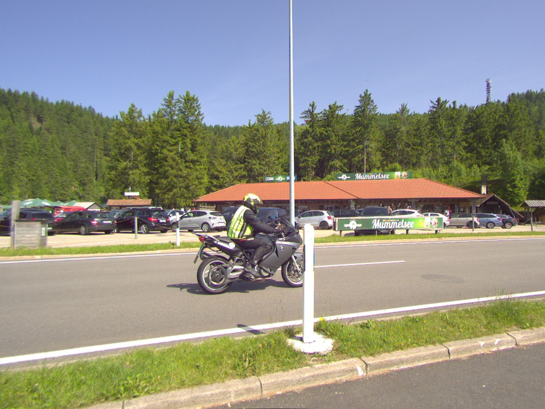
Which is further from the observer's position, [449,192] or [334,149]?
[334,149]

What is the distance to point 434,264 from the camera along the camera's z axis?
8.17 metres

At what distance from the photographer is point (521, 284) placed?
6.23 metres

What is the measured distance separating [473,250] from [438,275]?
4.89 meters

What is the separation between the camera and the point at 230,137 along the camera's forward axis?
74637 millimetres

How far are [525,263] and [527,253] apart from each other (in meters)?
2.22

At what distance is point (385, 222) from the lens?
1481cm

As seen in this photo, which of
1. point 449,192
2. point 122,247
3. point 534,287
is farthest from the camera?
point 449,192

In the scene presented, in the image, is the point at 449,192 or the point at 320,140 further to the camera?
the point at 320,140

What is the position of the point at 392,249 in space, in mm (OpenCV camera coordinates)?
(3824, 1384, 10661)

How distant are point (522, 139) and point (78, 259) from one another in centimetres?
9265

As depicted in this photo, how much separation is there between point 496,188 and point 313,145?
39843 millimetres

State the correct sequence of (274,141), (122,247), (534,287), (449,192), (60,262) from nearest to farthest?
(534,287)
(60,262)
(122,247)
(449,192)
(274,141)

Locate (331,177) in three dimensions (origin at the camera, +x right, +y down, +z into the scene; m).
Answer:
(10.85, -4.80, 61.58)

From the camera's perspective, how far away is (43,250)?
31.3 feet

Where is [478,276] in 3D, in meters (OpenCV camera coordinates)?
(4.23, 1.43, 6.84)

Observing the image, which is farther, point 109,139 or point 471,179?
point 109,139

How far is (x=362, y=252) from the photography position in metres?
10.1

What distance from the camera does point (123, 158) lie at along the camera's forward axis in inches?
2236

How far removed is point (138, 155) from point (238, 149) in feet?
79.1

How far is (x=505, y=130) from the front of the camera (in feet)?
247

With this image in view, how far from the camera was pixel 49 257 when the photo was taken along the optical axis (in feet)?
29.7

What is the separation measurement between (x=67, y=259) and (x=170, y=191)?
4404 cm
